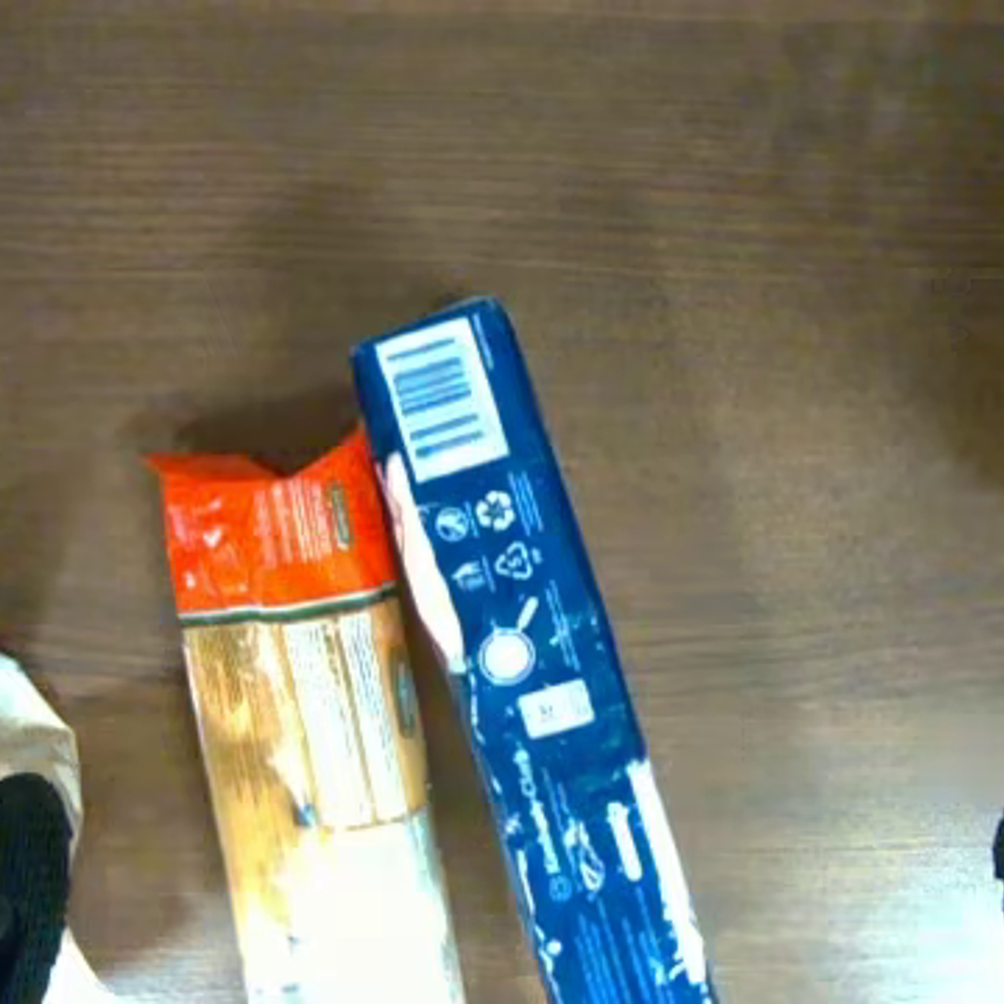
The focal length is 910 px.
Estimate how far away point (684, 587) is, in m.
0.37
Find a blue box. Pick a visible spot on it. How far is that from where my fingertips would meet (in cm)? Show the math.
Where the fingertips would meet: at (553, 824), depth ≈ 9.5 cm
Blue box: at (508, 601), depth ≈ 28.8 cm
Ahead = object depth - fingertip depth = 28.8 - 9.5 = 19.3 cm
Right of the fingertips ≈ -1.6 cm
Down from the fingertips ≈ -0.3 cm
Straight-line distance = sqrt(ahead^2 + right^2 + down^2) = sqrt(19.3^2 + (-1.6)^2 + (-0.3)^2) = 19.4 cm
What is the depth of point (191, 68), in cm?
35.6
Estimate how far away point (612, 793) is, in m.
0.29
